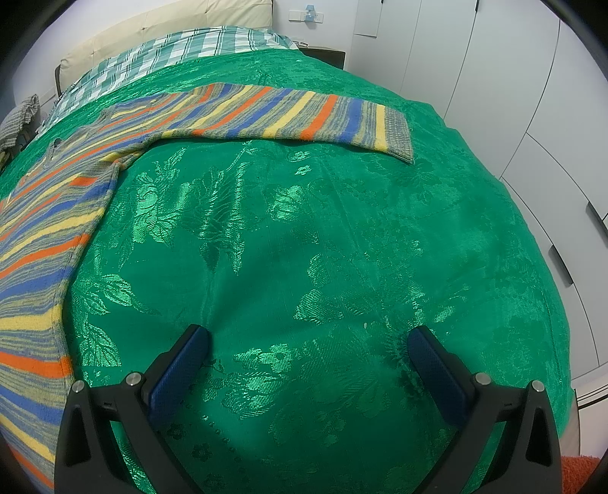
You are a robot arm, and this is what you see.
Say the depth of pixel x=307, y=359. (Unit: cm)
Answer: 8.7 cm
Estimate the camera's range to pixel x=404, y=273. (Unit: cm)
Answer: 10.9 cm
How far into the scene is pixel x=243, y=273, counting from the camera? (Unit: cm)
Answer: 10.2 cm
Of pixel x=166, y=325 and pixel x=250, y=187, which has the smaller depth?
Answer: pixel x=166, y=325
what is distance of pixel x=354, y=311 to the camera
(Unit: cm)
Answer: 9.8 cm
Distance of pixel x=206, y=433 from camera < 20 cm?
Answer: yes
